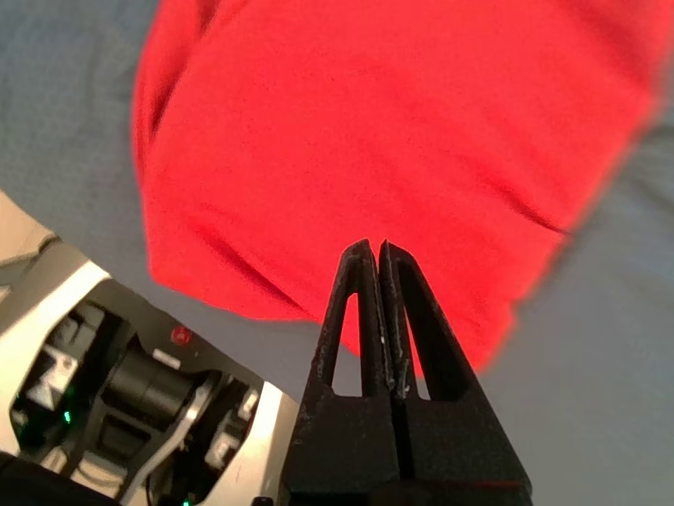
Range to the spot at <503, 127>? 0.238 m
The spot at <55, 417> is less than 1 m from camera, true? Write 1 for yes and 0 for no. 1
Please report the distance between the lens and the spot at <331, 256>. 0.266 m
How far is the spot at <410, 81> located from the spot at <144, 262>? 0.192 m
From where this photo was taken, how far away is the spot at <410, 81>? 0.229 m
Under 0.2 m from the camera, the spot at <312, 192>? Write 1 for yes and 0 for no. 0
